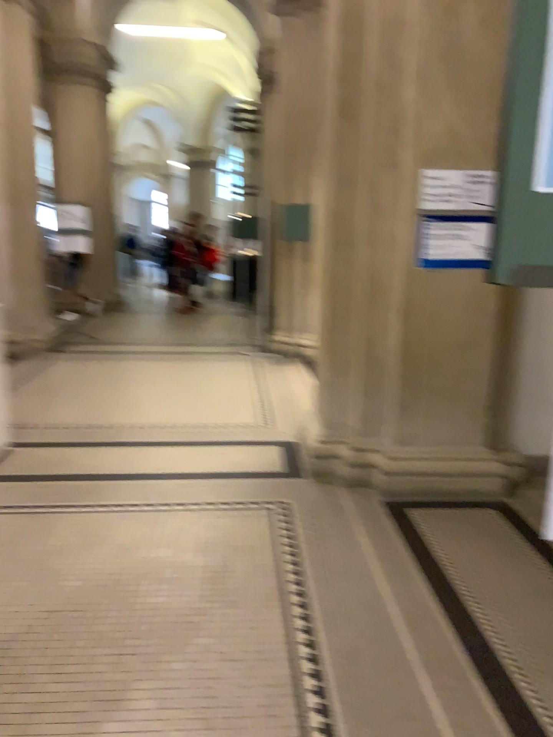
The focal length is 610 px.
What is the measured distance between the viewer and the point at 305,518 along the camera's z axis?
3.24 m

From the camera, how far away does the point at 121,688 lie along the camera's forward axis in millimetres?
2006

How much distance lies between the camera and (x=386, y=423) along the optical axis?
11.8 ft

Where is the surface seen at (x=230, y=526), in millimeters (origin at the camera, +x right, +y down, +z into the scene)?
(-240, 815, 3113)

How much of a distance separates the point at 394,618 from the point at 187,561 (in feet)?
3.12

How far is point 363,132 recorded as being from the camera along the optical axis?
344 cm

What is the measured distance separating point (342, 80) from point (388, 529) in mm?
2507

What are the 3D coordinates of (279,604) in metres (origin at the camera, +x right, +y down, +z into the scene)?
(0.01, 0.96, 2.46)

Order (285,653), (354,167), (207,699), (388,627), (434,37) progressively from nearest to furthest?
(207,699) < (285,653) < (388,627) < (434,37) < (354,167)

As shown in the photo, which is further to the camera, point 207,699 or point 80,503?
point 80,503

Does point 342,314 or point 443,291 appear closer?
point 443,291

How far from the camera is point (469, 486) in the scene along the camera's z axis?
355cm

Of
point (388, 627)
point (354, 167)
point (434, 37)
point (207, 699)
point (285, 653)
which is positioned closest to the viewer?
point (207, 699)

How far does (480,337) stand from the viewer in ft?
11.4

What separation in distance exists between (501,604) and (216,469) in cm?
193

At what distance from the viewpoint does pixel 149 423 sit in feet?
15.4

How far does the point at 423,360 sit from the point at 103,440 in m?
2.30

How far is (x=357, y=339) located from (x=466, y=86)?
1473 mm

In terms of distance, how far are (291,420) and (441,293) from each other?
185 cm

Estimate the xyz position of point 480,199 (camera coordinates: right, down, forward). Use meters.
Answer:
(1.08, -0.89, 3.27)

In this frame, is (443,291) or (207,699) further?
(443,291)

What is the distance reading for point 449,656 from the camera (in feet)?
7.18

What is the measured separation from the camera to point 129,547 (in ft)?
9.50
